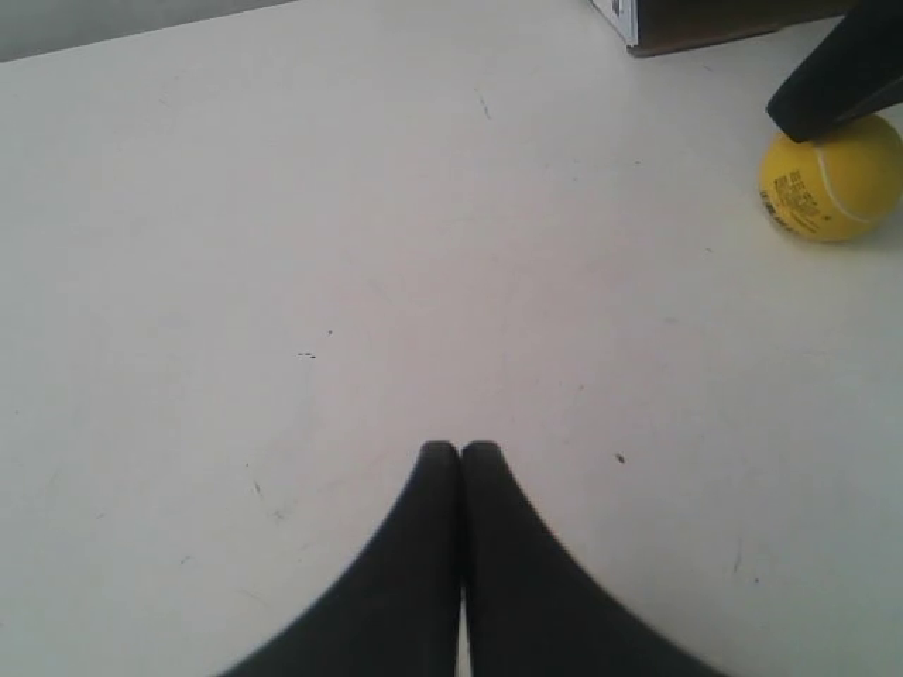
> The ball — how far ahead of the fingertips along the approach axis?
(A) 0.084m
(B) 0.185m
(B) 0.185m
> Say how far the tool tip is from the box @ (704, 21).
(A) 0.424m
(B) 0.286m
(A) 0.424m
> What's the lateral misalignment of the ball relative to the jaws?
(A) 0.154m left
(B) 0.154m right
(B) 0.154m right
> For pointing straight at the ball, is the needed shift up or down in the camera frame?
(A) down
(B) up
(B) up
